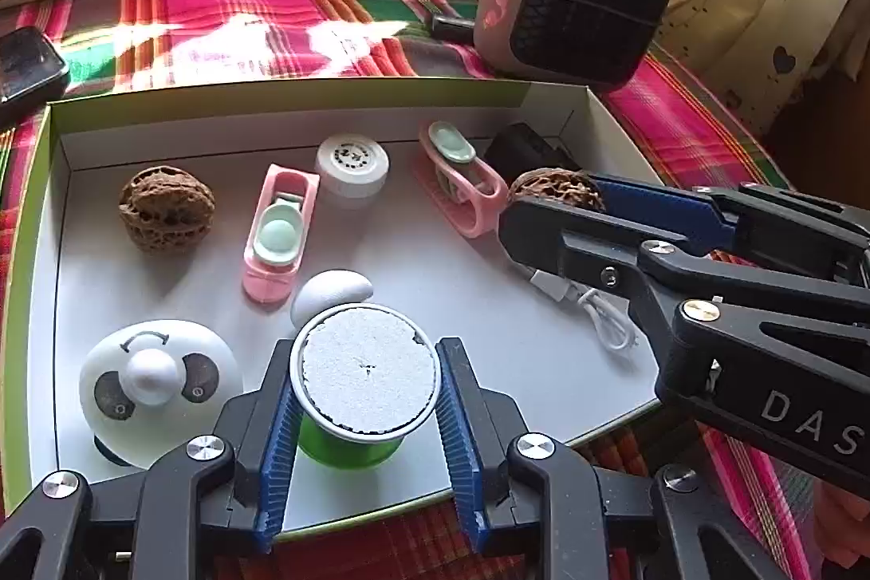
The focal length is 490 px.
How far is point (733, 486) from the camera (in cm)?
13.9
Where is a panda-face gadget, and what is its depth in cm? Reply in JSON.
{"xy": [156, 388], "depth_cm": 10.9}
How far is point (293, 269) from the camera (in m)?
0.143
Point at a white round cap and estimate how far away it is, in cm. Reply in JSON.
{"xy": [353, 163], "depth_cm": 17.6}
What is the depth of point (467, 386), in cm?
9.7
